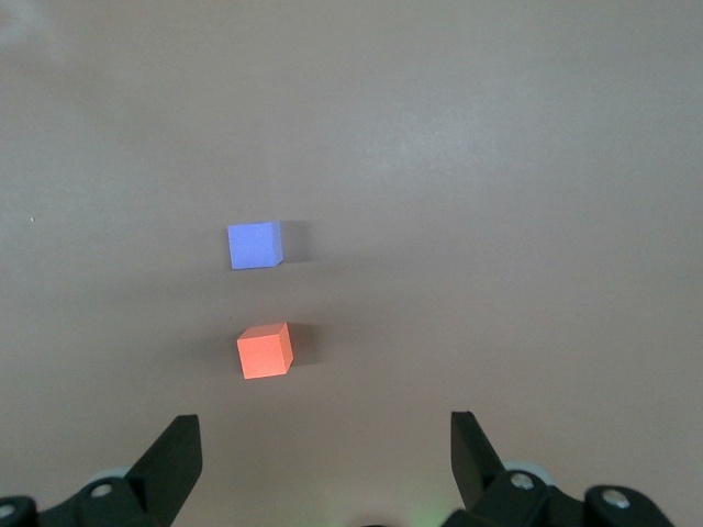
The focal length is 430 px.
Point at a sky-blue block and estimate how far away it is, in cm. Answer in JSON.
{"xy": [255, 242], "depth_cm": 57.8}
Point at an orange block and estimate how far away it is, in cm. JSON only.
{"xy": [265, 346], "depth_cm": 60.2}
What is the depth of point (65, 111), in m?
0.614
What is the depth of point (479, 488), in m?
0.118
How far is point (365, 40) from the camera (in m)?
0.585
